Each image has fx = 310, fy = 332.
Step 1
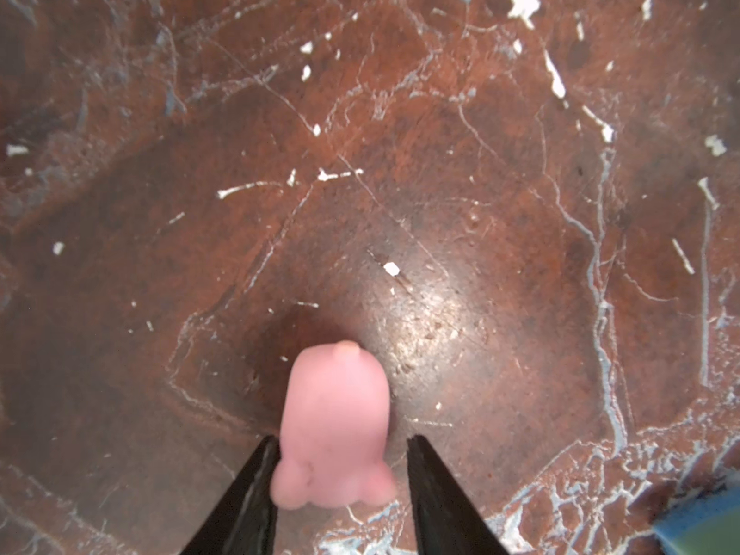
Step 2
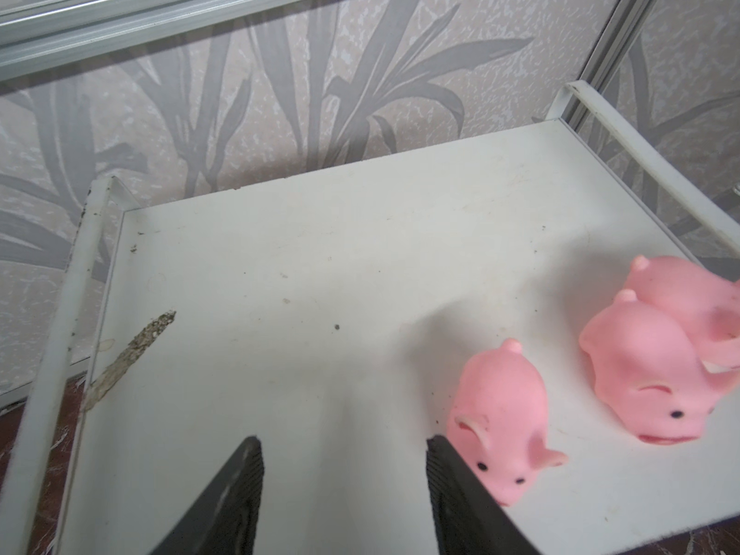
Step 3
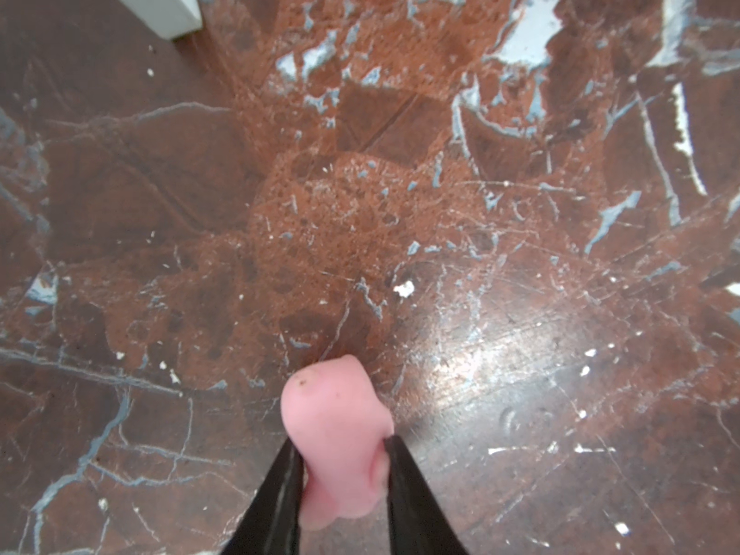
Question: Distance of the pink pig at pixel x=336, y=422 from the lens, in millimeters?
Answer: 80 mm

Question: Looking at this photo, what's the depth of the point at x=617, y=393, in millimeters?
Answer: 112 mm

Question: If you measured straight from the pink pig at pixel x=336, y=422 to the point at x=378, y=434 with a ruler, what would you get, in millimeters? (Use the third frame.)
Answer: 14 mm

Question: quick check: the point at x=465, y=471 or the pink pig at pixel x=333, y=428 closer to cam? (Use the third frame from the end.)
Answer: the pink pig at pixel x=333, y=428

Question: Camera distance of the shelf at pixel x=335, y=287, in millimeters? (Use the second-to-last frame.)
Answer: 156 mm

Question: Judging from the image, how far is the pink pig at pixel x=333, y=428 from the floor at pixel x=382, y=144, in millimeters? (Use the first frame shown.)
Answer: 78 mm

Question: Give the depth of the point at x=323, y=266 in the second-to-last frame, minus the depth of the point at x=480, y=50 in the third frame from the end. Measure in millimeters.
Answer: 66 mm

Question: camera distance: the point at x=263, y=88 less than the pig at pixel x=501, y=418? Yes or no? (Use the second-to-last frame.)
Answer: no

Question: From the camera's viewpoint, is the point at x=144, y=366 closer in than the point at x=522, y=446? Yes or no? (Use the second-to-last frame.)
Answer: no

